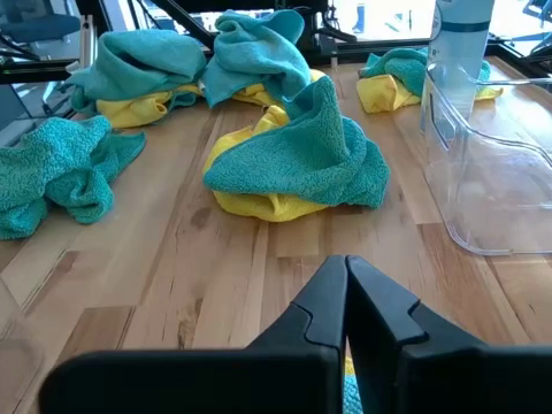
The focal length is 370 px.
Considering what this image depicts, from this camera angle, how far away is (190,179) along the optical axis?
1.379 ft

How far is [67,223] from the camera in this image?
1.241ft

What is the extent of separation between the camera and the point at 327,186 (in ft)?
1.012

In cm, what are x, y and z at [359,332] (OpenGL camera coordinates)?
(1.9, -2.8, -8.3)

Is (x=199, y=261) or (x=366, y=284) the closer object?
(x=366, y=284)

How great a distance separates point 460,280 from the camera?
0.269 metres

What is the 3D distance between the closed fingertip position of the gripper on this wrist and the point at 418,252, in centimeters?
21.3

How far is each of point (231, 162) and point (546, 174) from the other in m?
0.322

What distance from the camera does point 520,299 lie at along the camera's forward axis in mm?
249

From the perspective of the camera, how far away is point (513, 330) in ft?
0.757

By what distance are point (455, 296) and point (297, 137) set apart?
0.597 feet

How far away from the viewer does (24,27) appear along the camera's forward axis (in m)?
3.002

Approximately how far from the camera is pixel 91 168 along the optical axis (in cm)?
39.4

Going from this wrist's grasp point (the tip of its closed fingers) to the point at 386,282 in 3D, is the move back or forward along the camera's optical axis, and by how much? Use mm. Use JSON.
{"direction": "back", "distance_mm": 24}

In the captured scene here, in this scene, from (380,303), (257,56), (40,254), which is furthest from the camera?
(257,56)

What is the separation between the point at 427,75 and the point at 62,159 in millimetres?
387

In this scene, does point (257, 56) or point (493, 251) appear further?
point (257, 56)

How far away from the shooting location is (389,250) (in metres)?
0.302

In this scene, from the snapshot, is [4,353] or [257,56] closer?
[4,353]

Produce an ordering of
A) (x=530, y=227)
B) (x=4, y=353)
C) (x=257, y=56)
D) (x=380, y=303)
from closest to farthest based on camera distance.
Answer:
1. (x=380, y=303)
2. (x=4, y=353)
3. (x=530, y=227)
4. (x=257, y=56)

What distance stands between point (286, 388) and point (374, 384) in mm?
46

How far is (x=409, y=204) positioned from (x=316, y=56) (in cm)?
44.0

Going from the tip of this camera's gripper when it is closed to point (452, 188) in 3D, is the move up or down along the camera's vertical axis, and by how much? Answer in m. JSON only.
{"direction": "up", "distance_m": 0.036}

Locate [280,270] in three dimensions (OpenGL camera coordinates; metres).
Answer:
(0.004, -0.051, -0.299)

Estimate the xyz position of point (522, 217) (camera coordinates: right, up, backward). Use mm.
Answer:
(222, -10, -314)

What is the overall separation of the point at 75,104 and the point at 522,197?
598 millimetres

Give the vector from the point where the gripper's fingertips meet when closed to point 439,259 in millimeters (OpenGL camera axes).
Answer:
(110, -23, -180)
